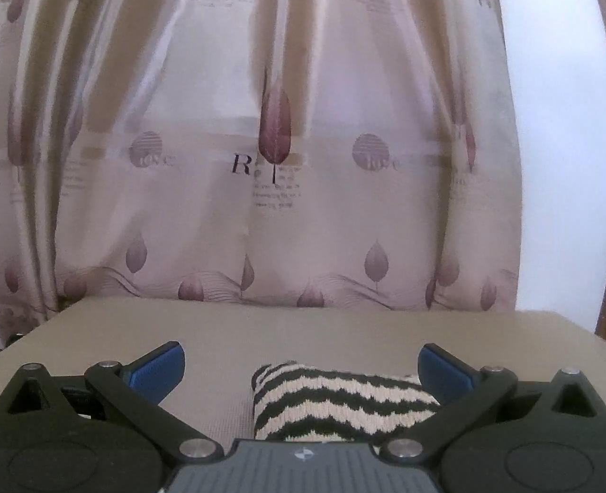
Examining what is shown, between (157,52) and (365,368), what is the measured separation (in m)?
0.747

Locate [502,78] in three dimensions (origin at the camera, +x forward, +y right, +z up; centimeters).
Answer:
(67.1, 47.1, 40.5)

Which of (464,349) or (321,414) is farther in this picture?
(464,349)

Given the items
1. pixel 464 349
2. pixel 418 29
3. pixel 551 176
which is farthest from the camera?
pixel 551 176

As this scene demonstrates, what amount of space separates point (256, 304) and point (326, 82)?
483mm

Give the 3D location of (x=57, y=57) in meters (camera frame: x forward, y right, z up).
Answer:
(0.556, -0.539, 0.425)

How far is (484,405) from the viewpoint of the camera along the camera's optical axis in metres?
0.071

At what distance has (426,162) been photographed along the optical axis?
71.4 cm

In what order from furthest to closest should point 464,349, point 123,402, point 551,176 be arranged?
point 551,176
point 464,349
point 123,402

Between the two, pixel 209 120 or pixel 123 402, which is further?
pixel 209 120

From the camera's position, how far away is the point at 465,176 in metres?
0.668

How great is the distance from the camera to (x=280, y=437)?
0.235 m

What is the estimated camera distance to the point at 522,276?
77.7 centimetres

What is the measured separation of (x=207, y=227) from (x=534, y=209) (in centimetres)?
78.1

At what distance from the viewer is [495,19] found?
25.66 inches

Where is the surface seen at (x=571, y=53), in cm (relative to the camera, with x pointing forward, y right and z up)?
(67.2, 76.1, 56.3)

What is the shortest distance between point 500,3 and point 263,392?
1011 millimetres

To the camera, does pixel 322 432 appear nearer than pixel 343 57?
Yes

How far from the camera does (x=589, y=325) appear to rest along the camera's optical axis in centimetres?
81.2

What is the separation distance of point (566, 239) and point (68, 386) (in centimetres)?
104.0

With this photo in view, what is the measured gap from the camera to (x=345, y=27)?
2.125 feet

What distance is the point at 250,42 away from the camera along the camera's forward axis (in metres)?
0.654

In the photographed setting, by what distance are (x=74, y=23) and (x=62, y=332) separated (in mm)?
672
